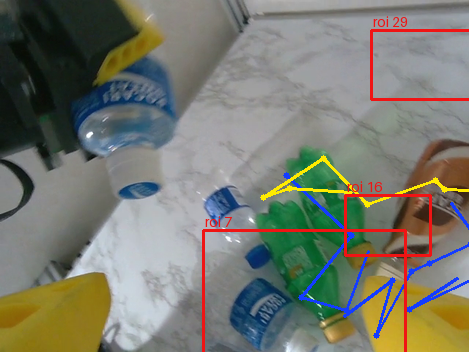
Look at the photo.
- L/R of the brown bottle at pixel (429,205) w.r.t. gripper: right
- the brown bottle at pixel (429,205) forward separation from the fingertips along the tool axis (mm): 177
